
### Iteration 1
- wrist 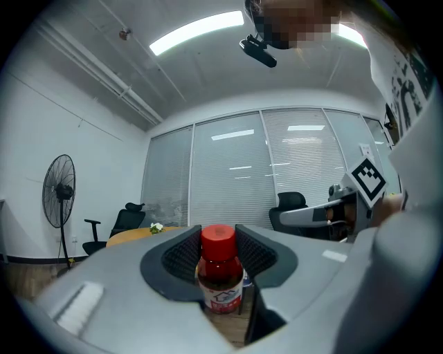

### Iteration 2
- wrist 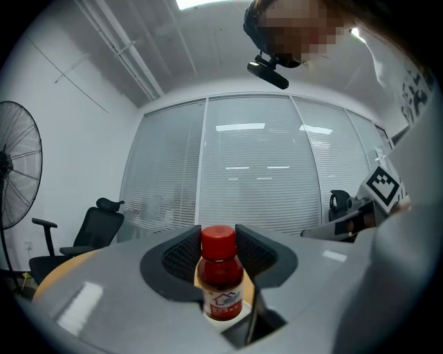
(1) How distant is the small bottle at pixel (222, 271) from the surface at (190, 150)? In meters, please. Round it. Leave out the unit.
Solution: 1.1
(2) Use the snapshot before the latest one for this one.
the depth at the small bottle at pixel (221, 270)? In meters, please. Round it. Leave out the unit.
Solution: 0.1
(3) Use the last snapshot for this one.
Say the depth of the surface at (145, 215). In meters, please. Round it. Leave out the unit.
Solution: 0.9
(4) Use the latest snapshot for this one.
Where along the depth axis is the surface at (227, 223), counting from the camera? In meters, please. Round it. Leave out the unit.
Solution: 0.8
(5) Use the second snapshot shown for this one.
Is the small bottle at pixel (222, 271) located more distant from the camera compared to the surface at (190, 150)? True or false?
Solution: false
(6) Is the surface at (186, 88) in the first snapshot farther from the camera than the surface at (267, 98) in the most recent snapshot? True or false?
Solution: true
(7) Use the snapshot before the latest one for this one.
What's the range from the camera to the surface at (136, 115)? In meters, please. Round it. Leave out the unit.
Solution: 1.8
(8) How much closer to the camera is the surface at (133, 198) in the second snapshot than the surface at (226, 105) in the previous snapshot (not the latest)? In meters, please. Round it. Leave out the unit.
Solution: 0.6
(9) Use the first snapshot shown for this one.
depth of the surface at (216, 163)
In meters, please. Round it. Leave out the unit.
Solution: 1.4
